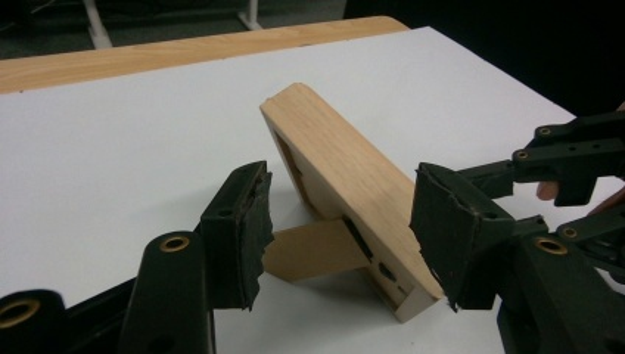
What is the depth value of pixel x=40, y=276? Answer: 0.196 meters.
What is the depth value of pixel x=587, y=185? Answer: 0.182 meters.
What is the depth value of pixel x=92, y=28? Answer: 1.438 meters.
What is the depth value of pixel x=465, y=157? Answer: 0.349 meters.
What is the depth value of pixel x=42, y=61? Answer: 0.361 meters.
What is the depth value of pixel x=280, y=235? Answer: 0.194 meters.
